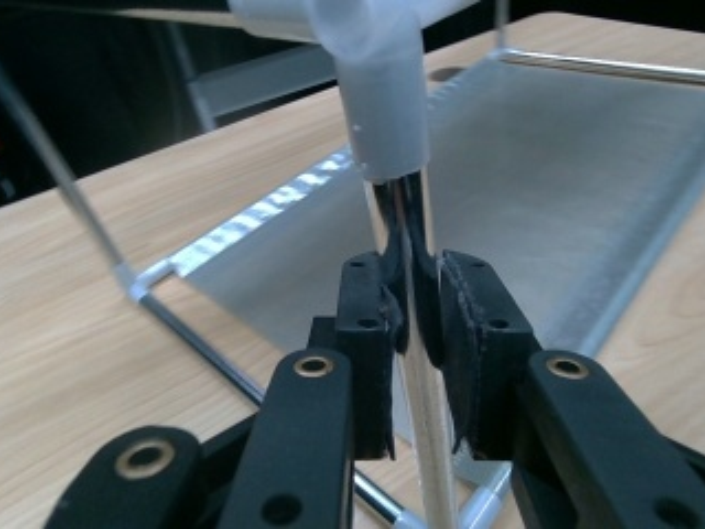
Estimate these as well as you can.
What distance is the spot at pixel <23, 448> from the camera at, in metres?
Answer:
Close to 0.249 metres.
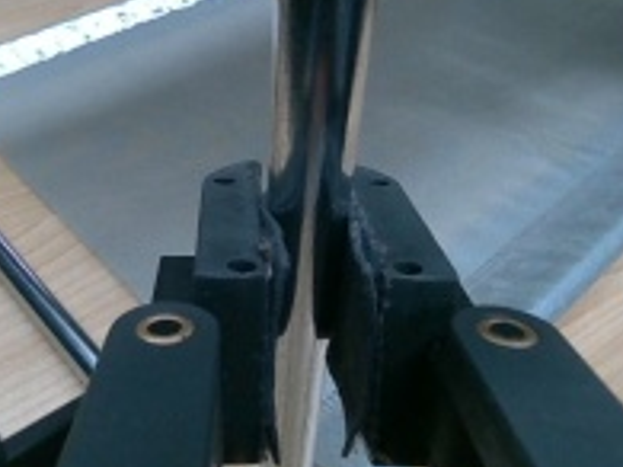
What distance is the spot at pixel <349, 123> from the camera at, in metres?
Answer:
Close to 0.084 metres.
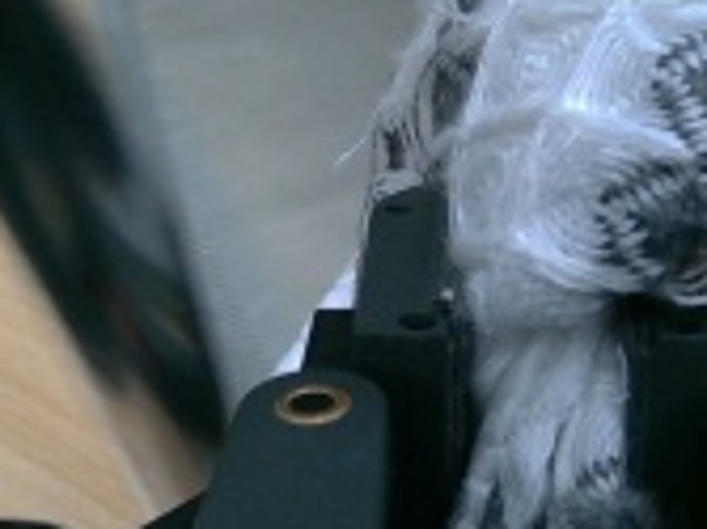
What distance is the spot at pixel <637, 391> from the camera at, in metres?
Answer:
Close to 0.077 metres.
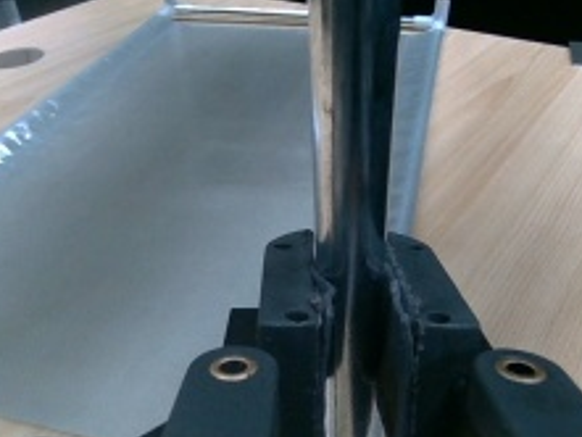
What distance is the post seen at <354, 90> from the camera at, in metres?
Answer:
Close to 0.076 metres.
